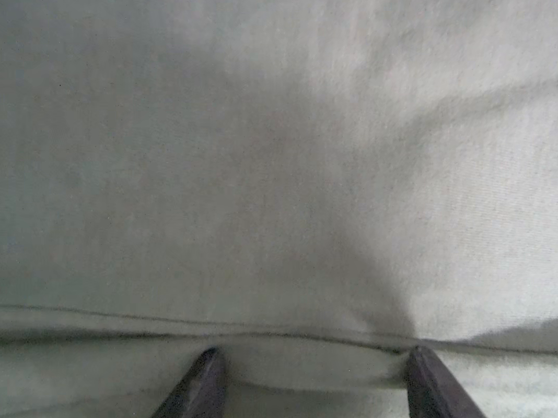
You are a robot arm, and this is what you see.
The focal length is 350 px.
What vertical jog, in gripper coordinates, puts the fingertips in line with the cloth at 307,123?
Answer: Up 0.057 m.
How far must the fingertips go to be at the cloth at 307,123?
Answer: 0.066 m.
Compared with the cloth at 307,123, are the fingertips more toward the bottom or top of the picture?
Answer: Bottom.
